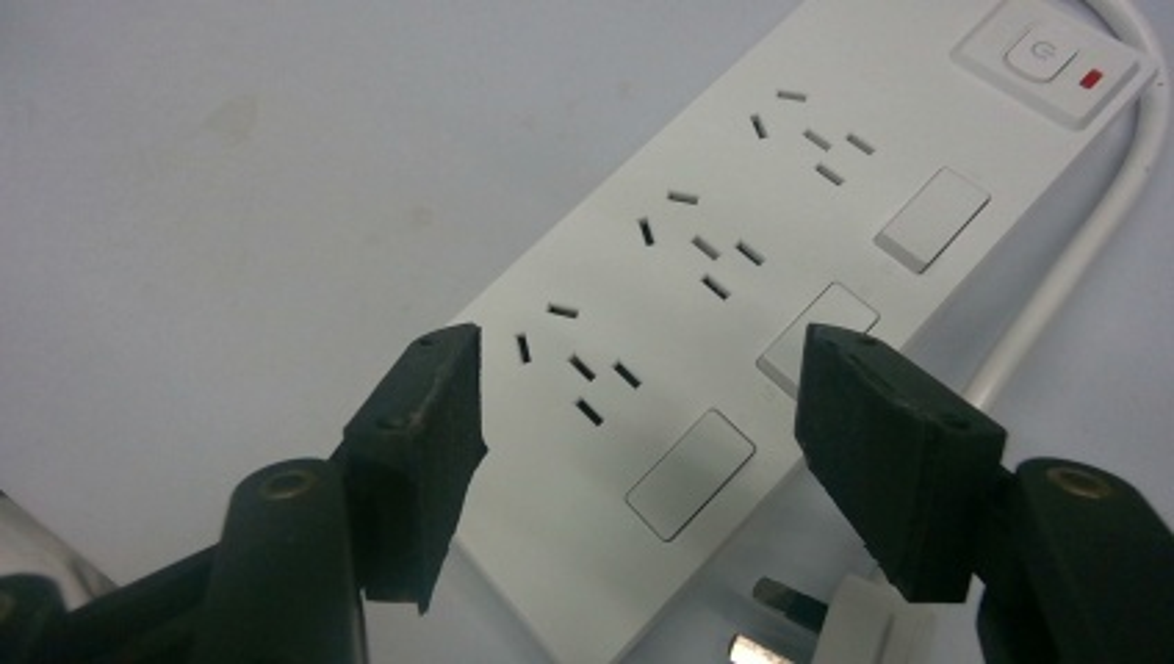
the switch at pixel (948, 203) - width (meters) ... 0.013
direct distance the switch at pixel (948, 203)–the power strip at pixel (820, 197) (meters) ... 0.031
